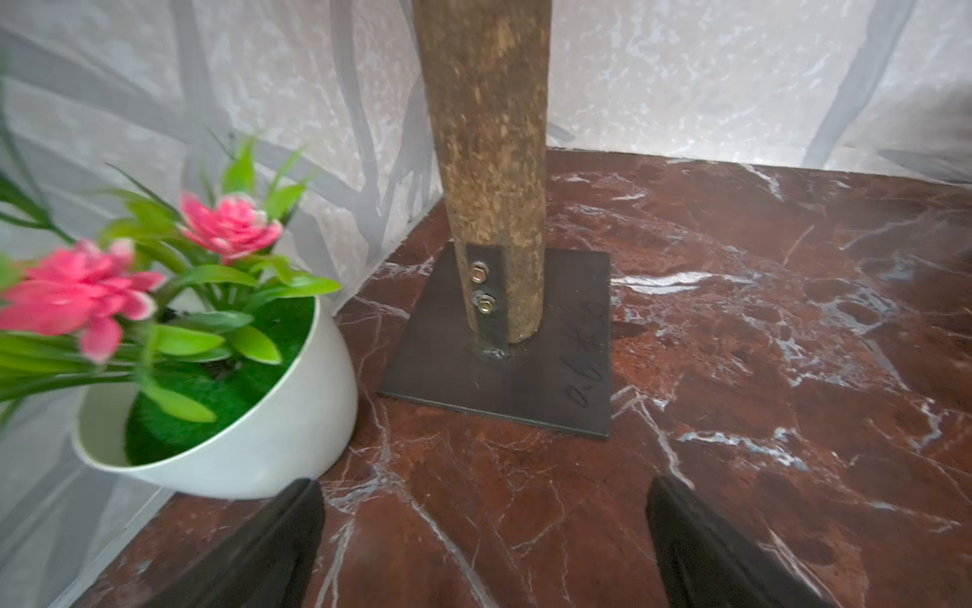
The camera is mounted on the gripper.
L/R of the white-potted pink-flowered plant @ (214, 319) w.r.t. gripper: Left.
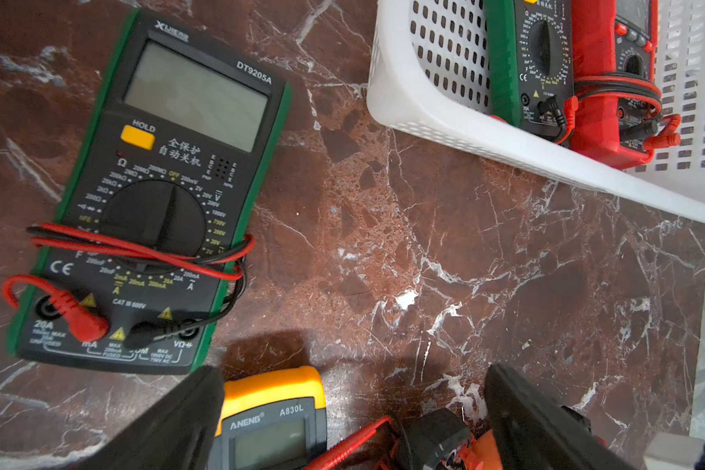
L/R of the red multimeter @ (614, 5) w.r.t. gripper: Right.
